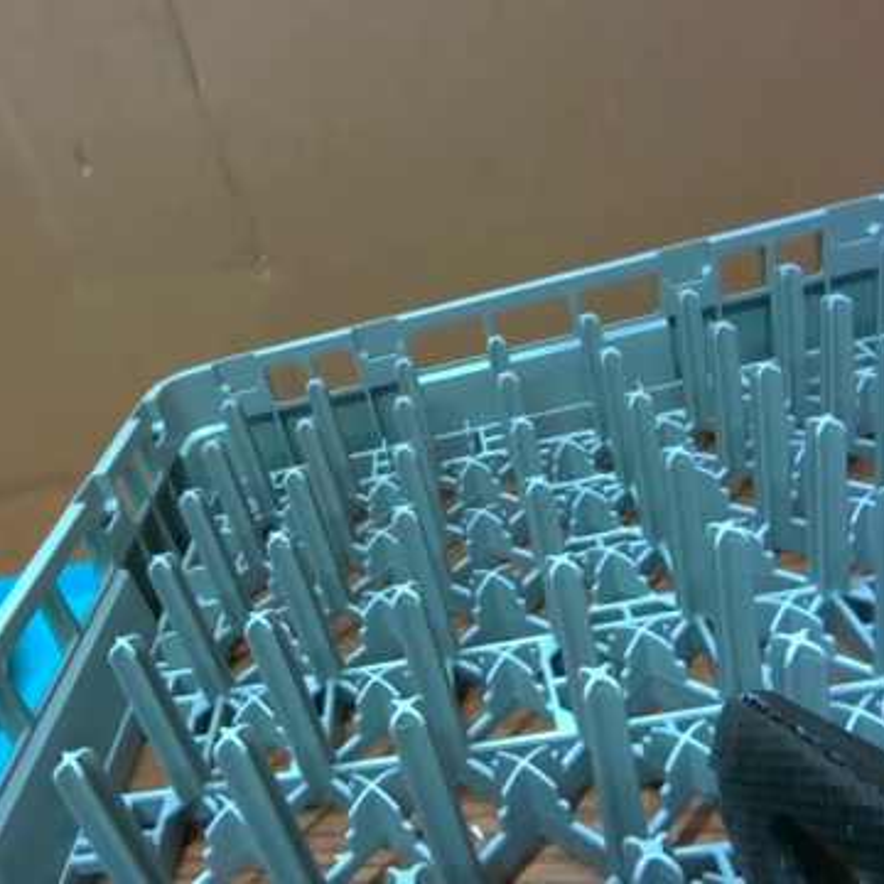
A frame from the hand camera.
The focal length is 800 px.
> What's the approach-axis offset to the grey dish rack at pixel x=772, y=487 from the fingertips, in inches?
Close to 9.7 in.
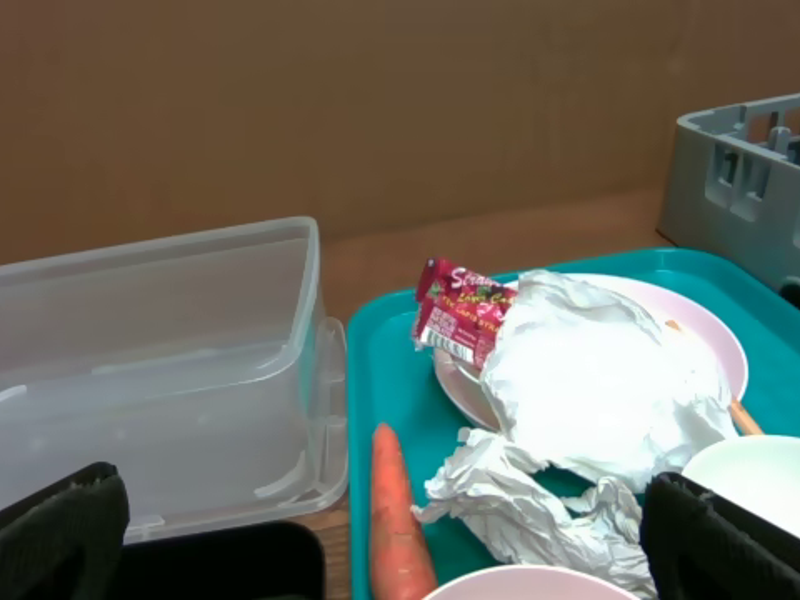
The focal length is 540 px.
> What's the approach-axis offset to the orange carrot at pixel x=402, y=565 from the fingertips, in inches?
Close to 3.4 in.
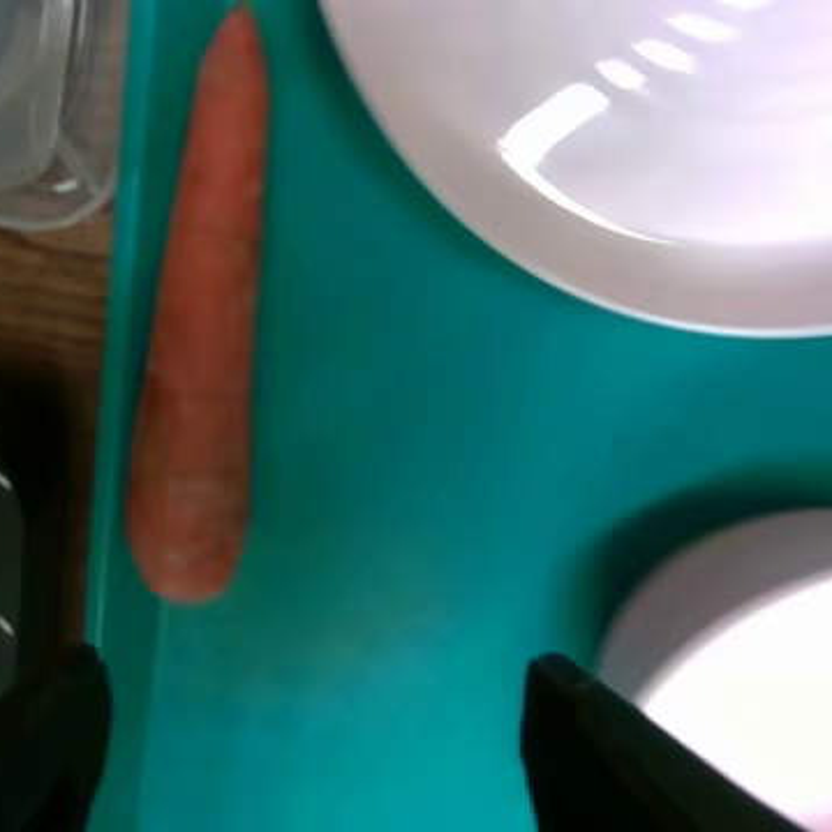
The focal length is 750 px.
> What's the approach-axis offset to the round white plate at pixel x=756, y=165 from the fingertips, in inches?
Close to 3.7 in.
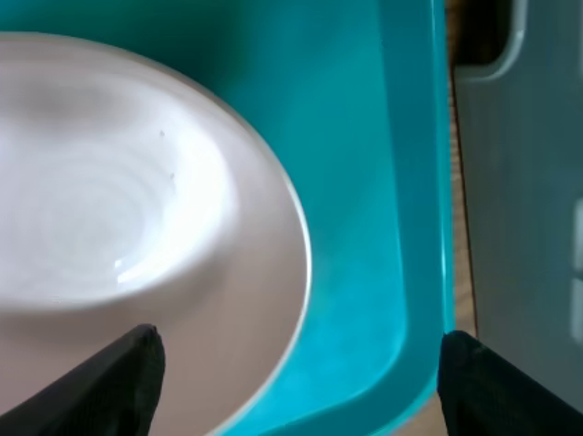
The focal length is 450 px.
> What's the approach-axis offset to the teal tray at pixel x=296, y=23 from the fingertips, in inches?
Close to 3.1 in.
